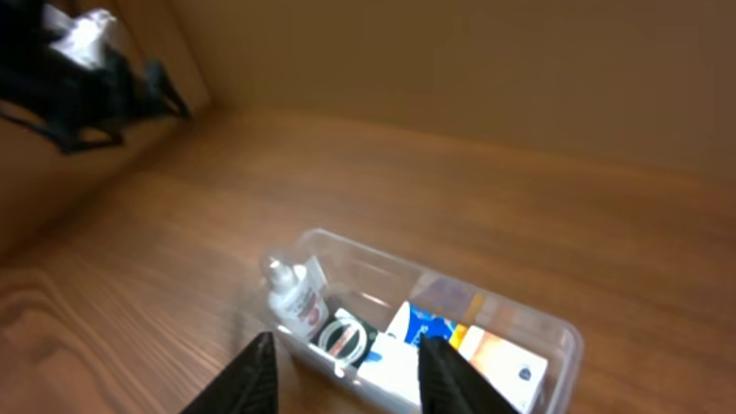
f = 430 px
* **distance from camera to the spot at pixel (477, 396):** 66 mm
* **the spot at pixel (177, 122) z-depth:** 1059 mm
* **closer to camera (the spot at pixel (301, 258) vs the spot at pixel (119, 250)):** The spot at pixel (301, 258)
